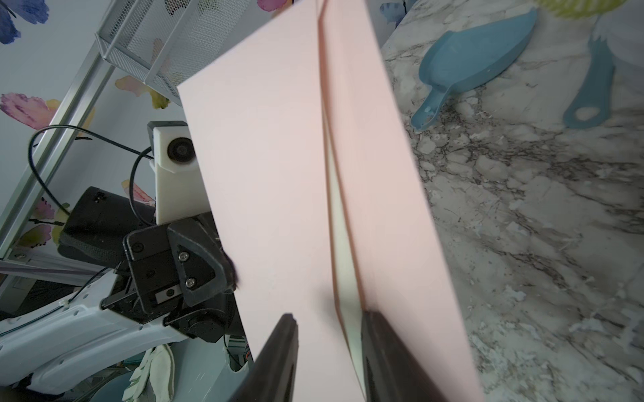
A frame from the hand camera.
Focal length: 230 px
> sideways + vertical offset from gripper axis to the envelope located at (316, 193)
left by 0.3 cm; up by 5.2 cm
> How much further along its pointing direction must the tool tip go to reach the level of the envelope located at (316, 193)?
1.4 cm
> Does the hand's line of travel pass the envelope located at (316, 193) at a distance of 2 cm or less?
no
